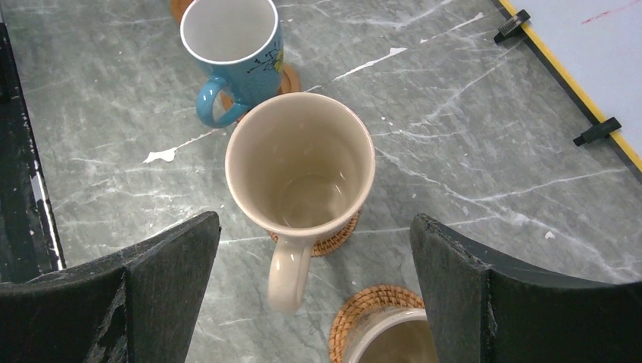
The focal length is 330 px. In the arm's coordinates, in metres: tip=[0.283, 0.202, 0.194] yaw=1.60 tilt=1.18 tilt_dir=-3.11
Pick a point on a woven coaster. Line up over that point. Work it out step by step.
Woven coaster: at (381, 295)
Where the gripper would land: (317, 234)
Gap right in the picture ~ 0.057 m
Gap up in the picture ~ -0.036 m
Picture right, in the arm's axes = (cos(yaw), sin(yaw)) = (cos(1.60), sin(1.60)) = (-0.029, 1.000)
Picture up, in the arm's axes = (-sin(yaw), cos(yaw)) = (-1.000, -0.029)
Move = gap right * picture right + gap up * picture up = 0.057 * (-0.029, 1.000) + (-0.036) * (-1.000, -0.029) = (0.034, 0.058) m
Goal = tip + move = (0.283, 0.202) + (0.034, 0.058) = (0.317, 0.260) m
Length of the move = sqrt(0.034**2 + 0.058**2) = 0.067 m
Lined up before the move (within 0.02 m)? 0.067 >= 0.02, so no
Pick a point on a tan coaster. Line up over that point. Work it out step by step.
Tan coaster: at (291, 83)
Where the gripper would land: (317, 234)
Gap right in the picture ~ -0.038 m
Gap up in the picture ~ 0.191 m
Picture right, in the arm's axes = (cos(yaw), sin(yaw)) = (cos(1.60), sin(1.60)) = (-0.029, 1.000)
Picture up, in the arm's axes = (-sin(yaw), cos(yaw)) = (-1.000, -0.029)
Move = gap right * picture right + gap up * picture up = -0.038 * (-0.029, 1.000) + 0.191 * (-1.000, -0.029) = (-0.190, -0.044) m
Goal = tip + move = (0.283, 0.202) + (-0.190, -0.044) = (0.093, 0.158) m
Length of the move = sqrt((-0.190)**2 + (-0.044)**2) = 0.195 m
Lined up before the move (within 0.02 m)? 0.195 >= 0.02, so no
